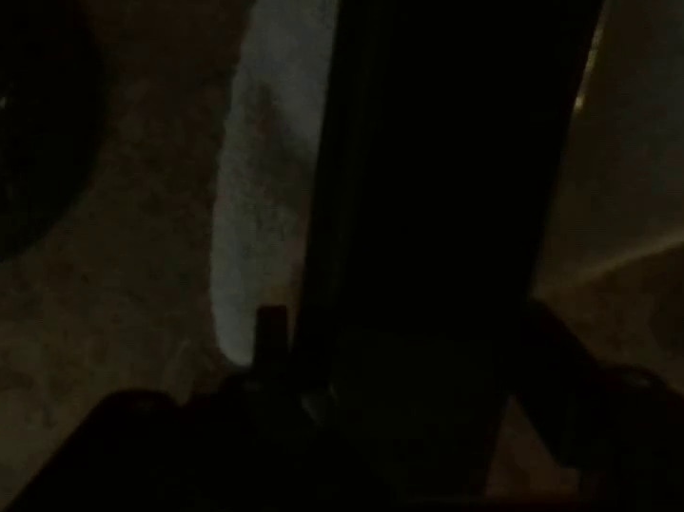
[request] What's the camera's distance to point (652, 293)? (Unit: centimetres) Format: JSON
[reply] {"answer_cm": 22.6}
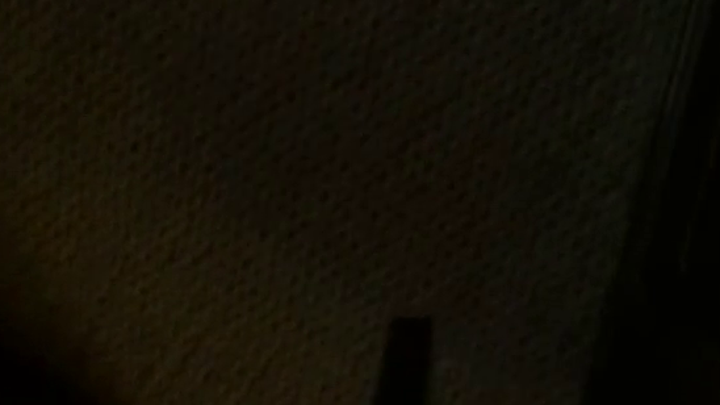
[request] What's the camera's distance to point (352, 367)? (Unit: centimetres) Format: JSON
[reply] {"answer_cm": 21.2}
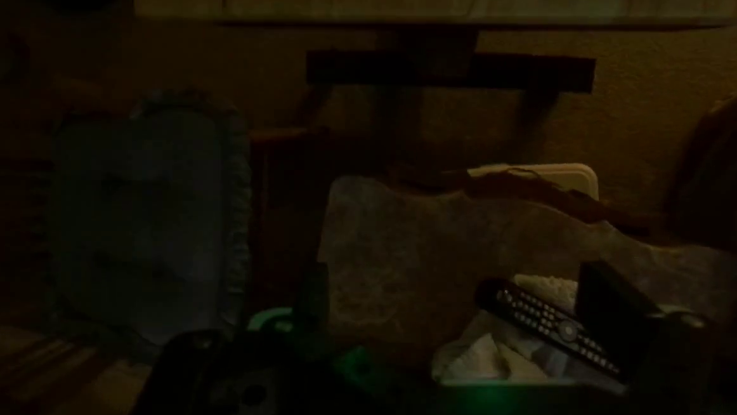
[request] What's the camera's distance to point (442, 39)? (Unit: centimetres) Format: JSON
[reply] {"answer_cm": 90.0}
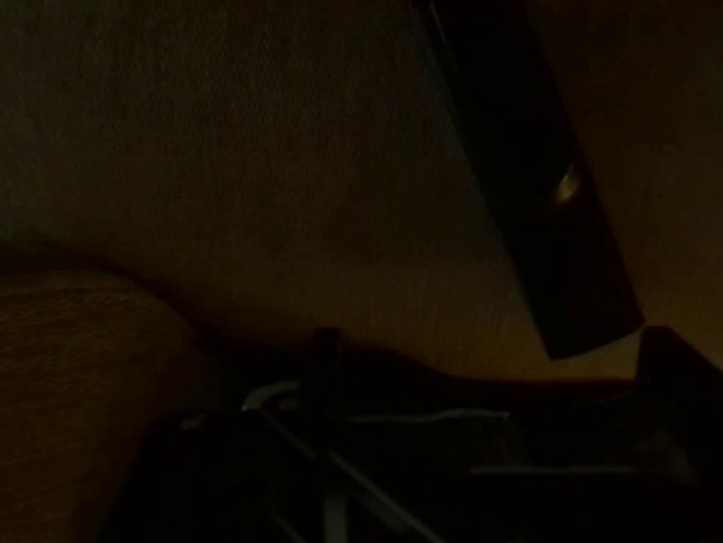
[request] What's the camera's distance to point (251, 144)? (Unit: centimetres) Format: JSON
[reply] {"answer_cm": 29.1}
